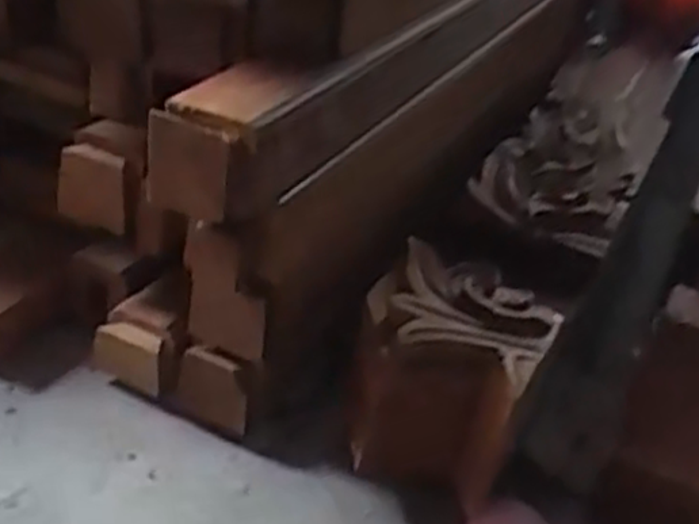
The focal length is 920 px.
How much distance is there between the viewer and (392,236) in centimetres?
120.2

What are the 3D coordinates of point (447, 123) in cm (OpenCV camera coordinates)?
(13.2, -18.8, 127.0)

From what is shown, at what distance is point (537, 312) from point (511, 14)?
70.4 centimetres

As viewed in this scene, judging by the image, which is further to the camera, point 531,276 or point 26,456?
point 531,276

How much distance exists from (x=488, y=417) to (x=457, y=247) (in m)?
0.242

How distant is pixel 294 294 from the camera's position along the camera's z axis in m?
0.983

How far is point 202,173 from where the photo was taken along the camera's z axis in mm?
822

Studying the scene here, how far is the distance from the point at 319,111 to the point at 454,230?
245mm

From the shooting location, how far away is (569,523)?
2.980 feet

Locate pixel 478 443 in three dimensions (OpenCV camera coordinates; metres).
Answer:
(0.127, 0.181, 0.938)

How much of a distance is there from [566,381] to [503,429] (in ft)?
0.865

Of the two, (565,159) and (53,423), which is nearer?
(53,423)

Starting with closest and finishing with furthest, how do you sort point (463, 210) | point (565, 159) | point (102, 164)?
point (102, 164), point (463, 210), point (565, 159)

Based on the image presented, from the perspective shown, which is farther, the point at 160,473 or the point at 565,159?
the point at 565,159

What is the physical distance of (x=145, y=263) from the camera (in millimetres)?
1102

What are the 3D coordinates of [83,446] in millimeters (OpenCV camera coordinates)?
(-296, 205, 1002)

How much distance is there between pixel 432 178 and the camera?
1284 millimetres

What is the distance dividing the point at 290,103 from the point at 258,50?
0.375 feet

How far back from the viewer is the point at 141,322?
1.103 meters

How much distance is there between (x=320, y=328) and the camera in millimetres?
1039

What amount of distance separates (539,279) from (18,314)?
26.56 inches

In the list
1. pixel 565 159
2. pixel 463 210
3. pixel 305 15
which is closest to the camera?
pixel 305 15

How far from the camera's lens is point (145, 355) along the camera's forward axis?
42.37 inches
